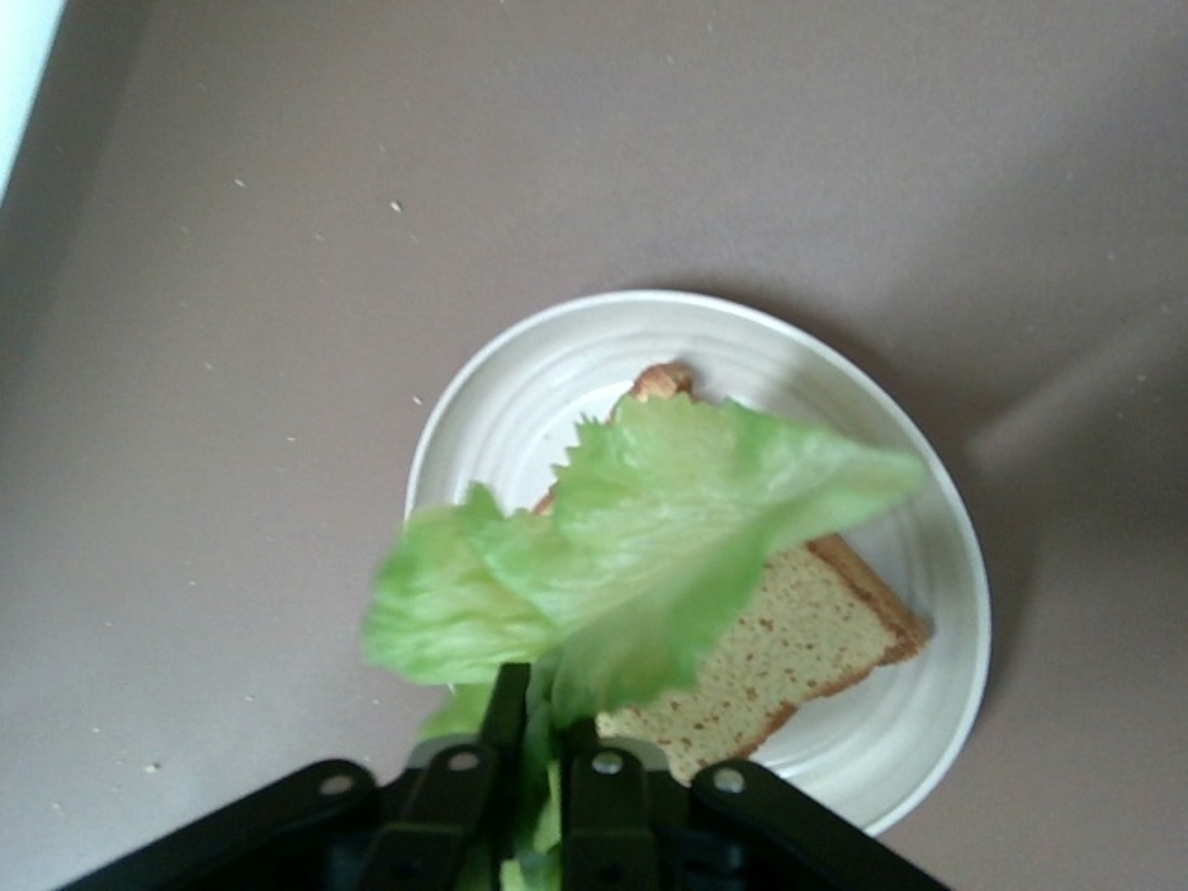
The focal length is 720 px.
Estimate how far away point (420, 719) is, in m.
0.34
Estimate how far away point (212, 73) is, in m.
0.30
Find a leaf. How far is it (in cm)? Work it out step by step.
Location: (633, 550)
Endpoints: (413, 680), (841, 435)
Span in pixels = √((841 - 413)² + (680 - 435)²) = 493 px
Physical span ≈ 12.0 cm
Depth = focal length × physical span / span in pixels = 720 × 12.0 / 493 = 17.5 cm
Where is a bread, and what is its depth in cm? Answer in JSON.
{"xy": [799, 641], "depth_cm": 20.1}
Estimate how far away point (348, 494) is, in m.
0.32
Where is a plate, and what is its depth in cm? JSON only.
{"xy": [929, 723], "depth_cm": 20.9}
